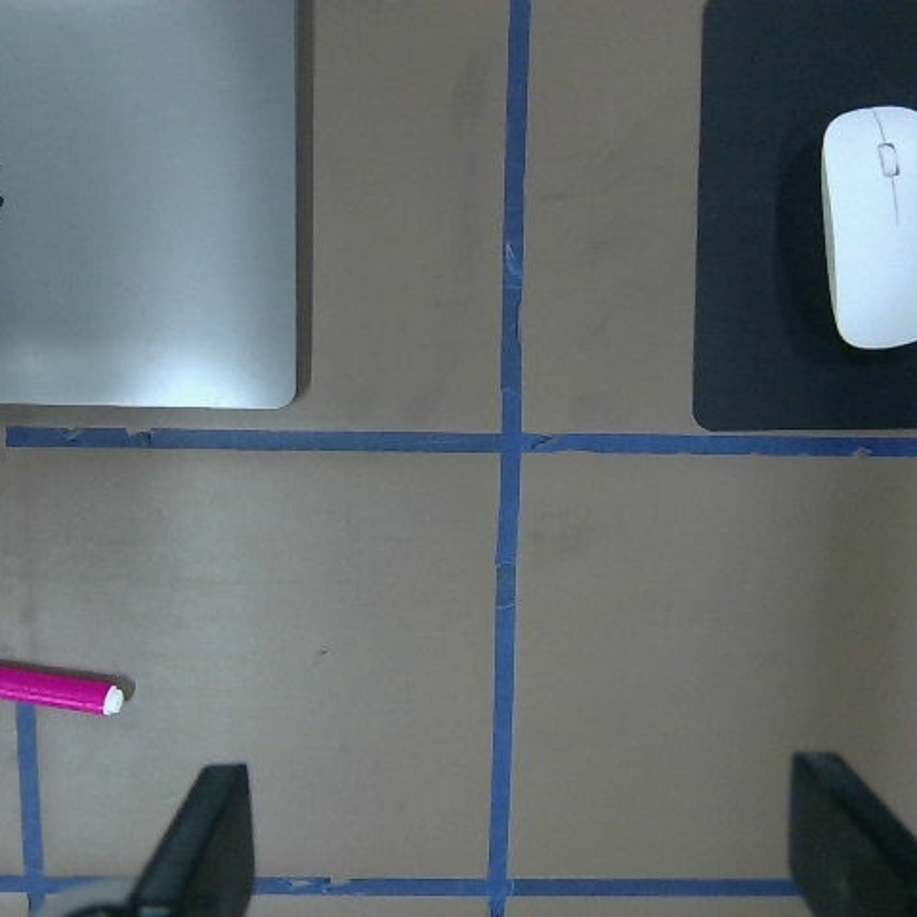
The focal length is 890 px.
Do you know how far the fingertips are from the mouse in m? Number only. 0.353
